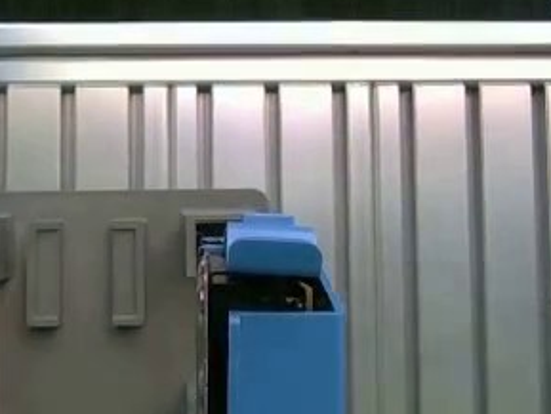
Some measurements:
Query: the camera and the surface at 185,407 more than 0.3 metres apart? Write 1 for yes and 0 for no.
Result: 1
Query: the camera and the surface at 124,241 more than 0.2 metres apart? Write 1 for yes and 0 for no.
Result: 1
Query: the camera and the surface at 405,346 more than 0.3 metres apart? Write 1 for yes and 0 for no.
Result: 1
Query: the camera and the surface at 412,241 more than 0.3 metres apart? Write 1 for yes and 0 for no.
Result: 1
